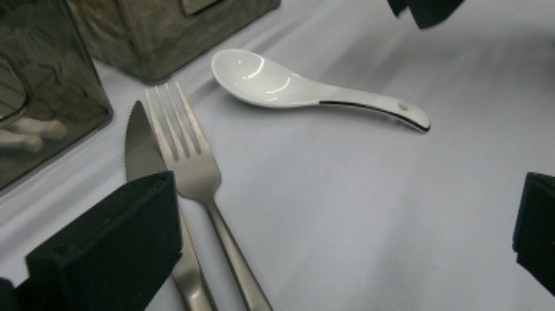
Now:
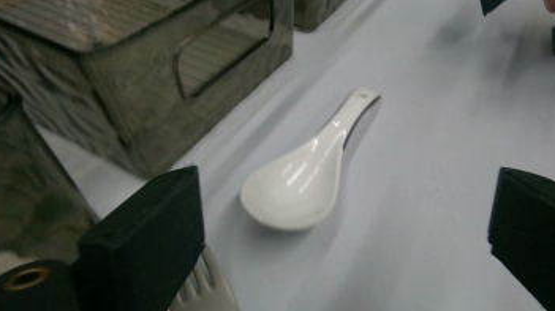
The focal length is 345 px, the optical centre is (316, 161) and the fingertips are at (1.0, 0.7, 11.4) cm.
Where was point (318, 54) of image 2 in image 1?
[302, 7]
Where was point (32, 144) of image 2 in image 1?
[66, 19]
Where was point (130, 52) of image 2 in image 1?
out of view
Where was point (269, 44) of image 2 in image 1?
out of view
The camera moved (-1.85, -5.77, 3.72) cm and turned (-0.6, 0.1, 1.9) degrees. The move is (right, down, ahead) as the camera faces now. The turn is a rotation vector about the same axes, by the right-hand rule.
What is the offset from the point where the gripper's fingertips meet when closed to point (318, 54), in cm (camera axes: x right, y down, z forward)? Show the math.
Match in image 1: (302, 7)
Lens distortion: small
Without the rotation = (302, 7) rotated by (0.6, -0.1, -1.9) degrees = (296, 3)
Disparity in y = 3 - 54 = -51 px
Pixels from centre = 3 - 161 = -158 px
Depth = (focal length · move down - pixels from centre · move ahead) / disparity = (345 · (-5.77) - (-158) · 3.72) / (-51) = (-1990.65 - (-587.76)) / (-51) = -1402.89 / (-51) = 27.5 cm
Right of the camera = (x - centre x) · depth / focal length = (318 - 316) · 27.5 / 345 = 0.2 cm
Down from the camera = (y - centre y) · depth / focal length = (54 - 161) · 27.5 / 345 = -8.5 cm
From the fingertips = (right, down, depth) - fingertips = (0.2, -8.5, 27.5) - (1.0, 0.7, 11.4) = (-0.8, -9.2, 16.1) cm
Between the fingers? no
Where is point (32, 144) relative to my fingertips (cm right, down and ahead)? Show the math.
Match in image 1: (66, 19)
Lens distortion: small
Without the rotation = (66, 19) rotated by (0.6, -0.1, -1.9) degrees = (59, 23)
Disparity in y = 23 - 144 = -121 px
Pixels from centre = 23 - 161 = -138 px
Depth = (focal length · move down - pixels from centre · move ahead) / disparity = (345 · (-5.77) - (-138) · 3.72) / (-121) = (-1990.65 - (-513.36)) / (-121) = -1477.29 / (-121) = 12.2 cm
Right of the camera ≈ -10.2 cm
Down from the camera ≈ -0.6 cm
From the fingertips = (right, down, depth) - fingertips = (-10.2, -0.6, 12.2) - (1.0, 0.7, 11.4) = (-11.2, -1.3, 0.8) cm
Between the fingers? no
